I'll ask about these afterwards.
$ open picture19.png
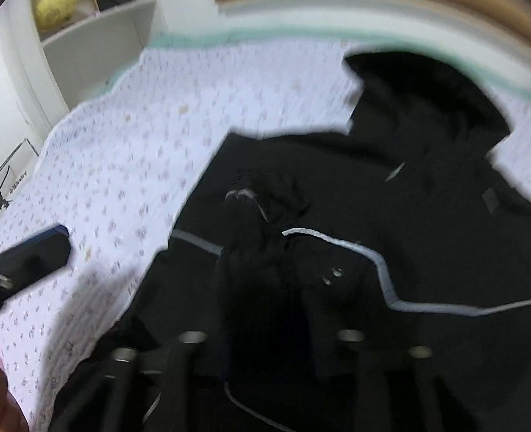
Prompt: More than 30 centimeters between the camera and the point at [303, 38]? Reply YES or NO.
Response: YES

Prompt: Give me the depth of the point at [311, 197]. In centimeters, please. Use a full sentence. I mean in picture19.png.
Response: The point at [311, 197] is at a depth of 23.1 centimeters.

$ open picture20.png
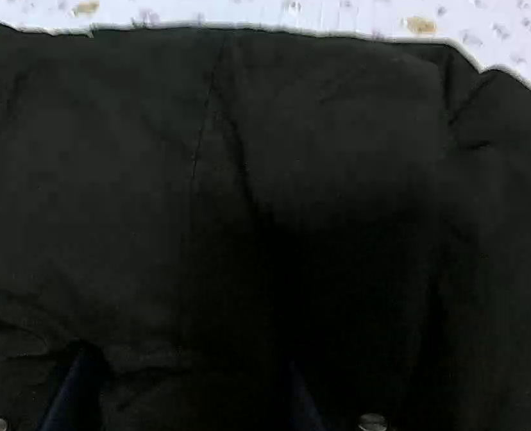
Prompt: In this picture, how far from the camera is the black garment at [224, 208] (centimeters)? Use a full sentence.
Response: Measured from the camera, the black garment at [224, 208] is 11.5 centimeters away.

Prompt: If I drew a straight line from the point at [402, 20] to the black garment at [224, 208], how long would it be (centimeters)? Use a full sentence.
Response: The 3D distance between the point at [402, 20] and the black garment at [224, 208] comes to 19.6 centimeters.

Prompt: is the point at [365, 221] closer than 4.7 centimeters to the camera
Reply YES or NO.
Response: NO

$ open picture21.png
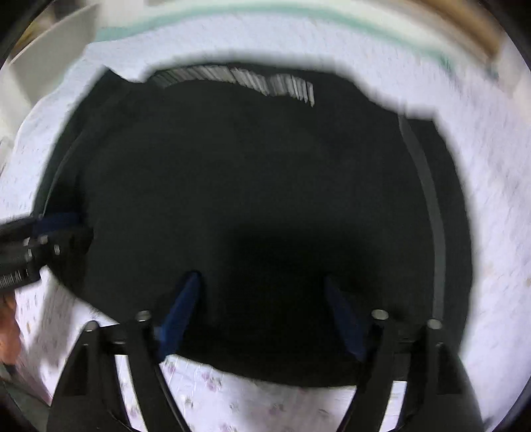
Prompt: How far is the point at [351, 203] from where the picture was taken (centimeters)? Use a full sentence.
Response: Relative to the camera, the point at [351, 203] sits at a depth of 14.0 centimeters.

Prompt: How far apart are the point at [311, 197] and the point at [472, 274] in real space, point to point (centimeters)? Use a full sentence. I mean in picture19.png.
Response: Between the point at [311, 197] and the point at [472, 274], the distance is 17.4 centimeters.

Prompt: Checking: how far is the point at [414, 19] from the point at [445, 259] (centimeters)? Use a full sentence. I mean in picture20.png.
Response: The vector from the point at [414, 19] to the point at [445, 259] has a length of 18.8 centimeters.

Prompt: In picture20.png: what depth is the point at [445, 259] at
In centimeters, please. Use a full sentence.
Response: In camera coordinates, the point at [445, 259] has a depth of 10.9 centimeters.

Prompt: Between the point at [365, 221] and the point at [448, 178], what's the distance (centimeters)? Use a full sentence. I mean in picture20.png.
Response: The distance of the point at [365, 221] from the point at [448, 178] is about 3.2 centimeters.

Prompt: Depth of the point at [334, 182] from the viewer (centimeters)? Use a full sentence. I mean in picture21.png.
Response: The estimated depth of the point at [334, 182] from the camera is 14.6 centimeters.

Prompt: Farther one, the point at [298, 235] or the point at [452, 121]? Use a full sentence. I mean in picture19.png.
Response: Measured from the camera, the farther of the point at [298, 235] and the point at [452, 121] is the point at [452, 121].

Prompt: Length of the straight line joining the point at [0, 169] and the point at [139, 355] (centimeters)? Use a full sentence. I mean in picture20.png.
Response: From the point at [0, 169] to the point at [139, 355] it is 8.7 centimeters.

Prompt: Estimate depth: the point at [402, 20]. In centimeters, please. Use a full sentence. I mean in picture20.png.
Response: The estimated depth of the point at [402, 20] from the camera is 22.5 centimeters.

